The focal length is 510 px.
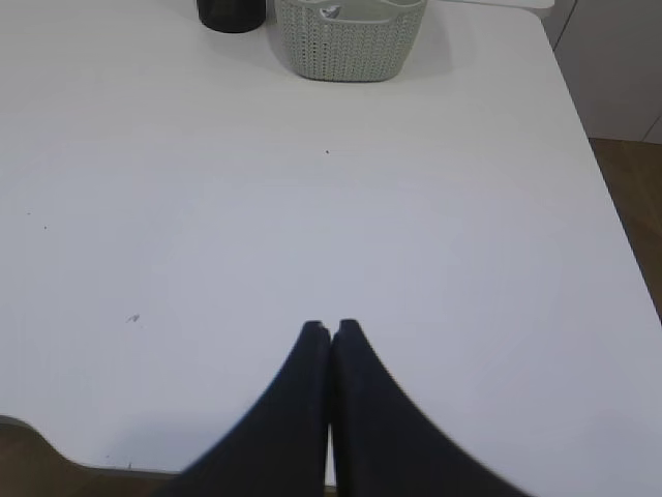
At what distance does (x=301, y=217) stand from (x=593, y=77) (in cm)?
127.6

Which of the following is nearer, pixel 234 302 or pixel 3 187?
pixel 234 302

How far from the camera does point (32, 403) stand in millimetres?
318

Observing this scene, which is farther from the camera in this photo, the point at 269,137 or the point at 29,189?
the point at 269,137

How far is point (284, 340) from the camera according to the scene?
35.5cm

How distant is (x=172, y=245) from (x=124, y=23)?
12.83 inches

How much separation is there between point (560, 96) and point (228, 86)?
0.352 meters

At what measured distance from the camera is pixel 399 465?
0.214 ft

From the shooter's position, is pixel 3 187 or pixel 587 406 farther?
pixel 3 187

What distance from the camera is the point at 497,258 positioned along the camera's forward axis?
411 mm

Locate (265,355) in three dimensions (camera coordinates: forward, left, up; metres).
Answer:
(0.347, 0.046, -0.086)

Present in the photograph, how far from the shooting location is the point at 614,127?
5.022 feet

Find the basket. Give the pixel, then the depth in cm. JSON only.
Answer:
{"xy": [348, 42], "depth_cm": 49.6}

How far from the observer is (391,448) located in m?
0.069

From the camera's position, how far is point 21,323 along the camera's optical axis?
351 millimetres

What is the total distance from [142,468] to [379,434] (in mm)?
278

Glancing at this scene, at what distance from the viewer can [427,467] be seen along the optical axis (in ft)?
0.211

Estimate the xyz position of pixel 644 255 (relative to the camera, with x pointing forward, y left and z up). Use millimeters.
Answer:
(1338, -814, -67)
